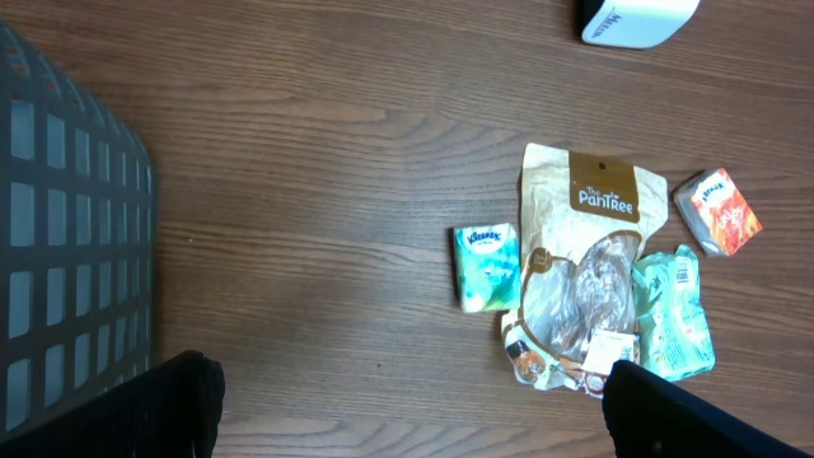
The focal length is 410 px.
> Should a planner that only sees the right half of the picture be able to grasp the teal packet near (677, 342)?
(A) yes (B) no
(A) yes
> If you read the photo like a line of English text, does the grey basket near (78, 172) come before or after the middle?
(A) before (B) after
(A) before
